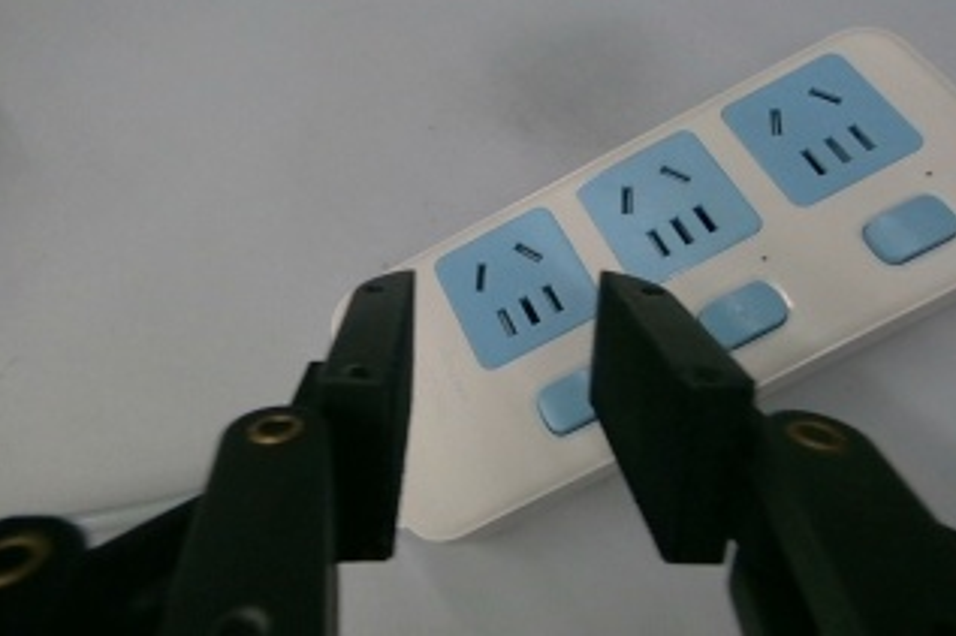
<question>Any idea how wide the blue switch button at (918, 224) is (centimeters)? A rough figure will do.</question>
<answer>Approximately 1 cm</answer>
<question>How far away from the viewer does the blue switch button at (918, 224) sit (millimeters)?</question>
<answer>Approximately 146 mm</answer>
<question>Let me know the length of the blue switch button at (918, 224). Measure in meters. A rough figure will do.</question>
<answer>Approximately 0.02 m</answer>
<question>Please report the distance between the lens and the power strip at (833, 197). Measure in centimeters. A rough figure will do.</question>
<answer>Approximately 15 cm</answer>
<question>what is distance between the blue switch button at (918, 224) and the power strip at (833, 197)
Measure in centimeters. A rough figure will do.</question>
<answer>Approximately 2 cm</answer>
